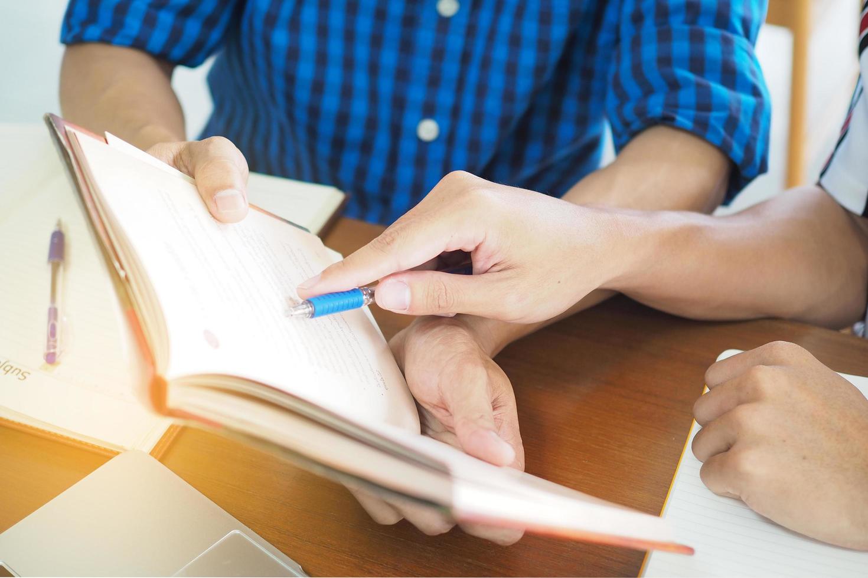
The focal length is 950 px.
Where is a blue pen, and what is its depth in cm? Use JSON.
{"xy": [349, 299], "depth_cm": 48.3}
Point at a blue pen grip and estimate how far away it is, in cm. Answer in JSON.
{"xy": [337, 302], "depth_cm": 47.8}
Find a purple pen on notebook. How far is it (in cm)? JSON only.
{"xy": [52, 299], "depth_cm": 57.6}
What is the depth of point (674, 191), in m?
0.686
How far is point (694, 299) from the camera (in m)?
0.601
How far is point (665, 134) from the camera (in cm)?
70.3
